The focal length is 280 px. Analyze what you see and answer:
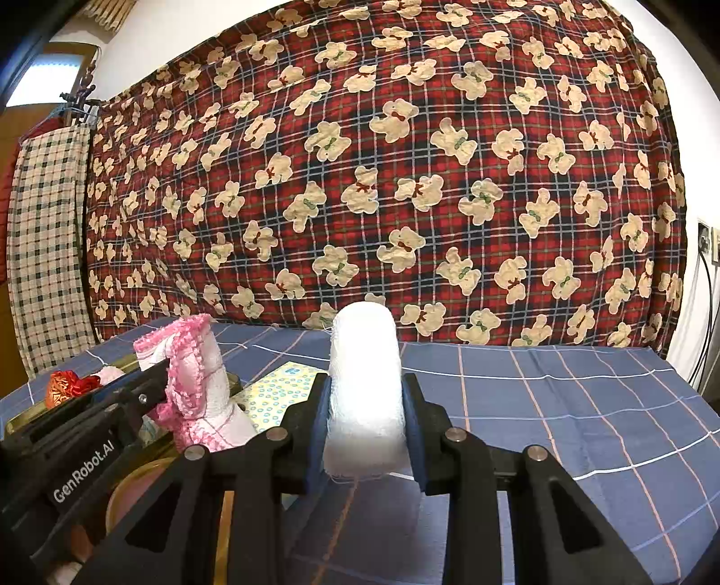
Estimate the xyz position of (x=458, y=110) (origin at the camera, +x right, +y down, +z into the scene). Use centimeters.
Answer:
(14.7, -30.8, 32.8)

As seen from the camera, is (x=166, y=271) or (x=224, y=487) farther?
(x=166, y=271)

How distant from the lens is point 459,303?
43.7cm

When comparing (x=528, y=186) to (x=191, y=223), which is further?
(x=191, y=223)

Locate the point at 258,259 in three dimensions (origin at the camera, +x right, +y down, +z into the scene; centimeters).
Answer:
(-19.1, -9.1, 47.3)

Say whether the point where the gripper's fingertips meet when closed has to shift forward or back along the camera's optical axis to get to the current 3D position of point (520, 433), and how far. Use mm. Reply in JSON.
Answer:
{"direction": "forward", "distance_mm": 97}

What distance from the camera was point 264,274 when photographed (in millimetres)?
480

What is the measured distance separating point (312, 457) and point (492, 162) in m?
0.441

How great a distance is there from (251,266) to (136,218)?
0.421 meters

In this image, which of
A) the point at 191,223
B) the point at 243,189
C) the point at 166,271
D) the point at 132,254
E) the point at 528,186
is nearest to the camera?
the point at 528,186

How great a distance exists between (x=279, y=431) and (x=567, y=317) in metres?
0.495

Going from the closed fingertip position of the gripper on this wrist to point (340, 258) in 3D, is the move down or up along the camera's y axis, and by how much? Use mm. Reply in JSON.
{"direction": "up", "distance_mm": 120}

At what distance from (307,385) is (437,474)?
185 mm

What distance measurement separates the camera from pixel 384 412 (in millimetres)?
98

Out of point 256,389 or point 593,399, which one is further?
point 593,399

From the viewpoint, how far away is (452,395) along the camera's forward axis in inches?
12.08

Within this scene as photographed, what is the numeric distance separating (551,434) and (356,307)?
0.248 meters

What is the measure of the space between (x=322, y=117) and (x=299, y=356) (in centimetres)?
38.6

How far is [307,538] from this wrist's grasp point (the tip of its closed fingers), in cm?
12.3

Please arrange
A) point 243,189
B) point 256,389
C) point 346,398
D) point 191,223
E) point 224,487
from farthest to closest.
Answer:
point 191,223
point 243,189
point 256,389
point 346,398
point 224,487

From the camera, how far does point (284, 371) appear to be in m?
0.261

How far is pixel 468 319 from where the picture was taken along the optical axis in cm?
44.2

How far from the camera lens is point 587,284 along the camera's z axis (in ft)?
1.183

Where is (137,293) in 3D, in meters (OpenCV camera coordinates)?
(-0.687, -0.051, 0.636)

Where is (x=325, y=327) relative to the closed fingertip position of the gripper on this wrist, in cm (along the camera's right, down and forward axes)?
(-7.0, -0.4, 37.3)

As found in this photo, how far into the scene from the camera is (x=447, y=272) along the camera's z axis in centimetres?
42.5

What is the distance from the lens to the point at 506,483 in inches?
2.44
